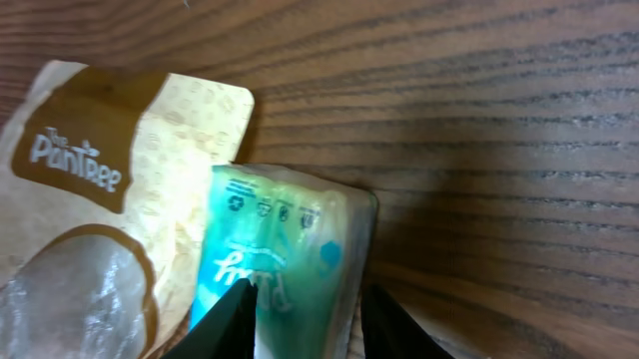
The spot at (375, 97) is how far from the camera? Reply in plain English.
0.109m.
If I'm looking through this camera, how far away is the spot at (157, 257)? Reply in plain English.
Roughly 0.130m.
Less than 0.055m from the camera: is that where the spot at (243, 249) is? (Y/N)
N
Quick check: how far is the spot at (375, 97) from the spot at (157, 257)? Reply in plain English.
That's roughly 0.106m.
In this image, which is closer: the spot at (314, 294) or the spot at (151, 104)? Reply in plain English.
The spot at (314, 294) is nearer.
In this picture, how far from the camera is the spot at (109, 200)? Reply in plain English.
Somewhere near 0.138m.
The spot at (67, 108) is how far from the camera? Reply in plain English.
The depth is 0.146m.
